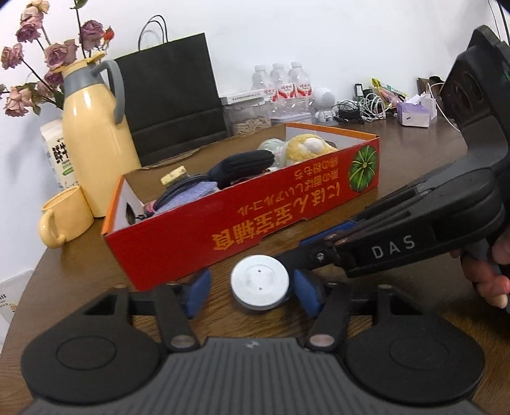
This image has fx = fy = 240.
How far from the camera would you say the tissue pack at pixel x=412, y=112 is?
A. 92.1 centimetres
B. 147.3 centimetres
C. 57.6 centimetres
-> C. 57.6 centimetres
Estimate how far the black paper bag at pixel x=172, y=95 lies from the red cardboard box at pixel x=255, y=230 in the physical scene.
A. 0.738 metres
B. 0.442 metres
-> B. 0.442 metres
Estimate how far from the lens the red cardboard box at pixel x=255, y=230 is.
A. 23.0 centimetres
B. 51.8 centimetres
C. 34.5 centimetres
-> A. 23.0 centimetres
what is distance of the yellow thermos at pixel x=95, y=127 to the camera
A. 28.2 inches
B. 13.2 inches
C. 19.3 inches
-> B. 13.2 inches
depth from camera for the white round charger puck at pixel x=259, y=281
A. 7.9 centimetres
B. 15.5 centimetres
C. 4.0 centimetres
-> B. 15.5 centimetres
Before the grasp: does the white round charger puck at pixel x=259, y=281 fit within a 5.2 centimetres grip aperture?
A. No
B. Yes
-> B. Yes
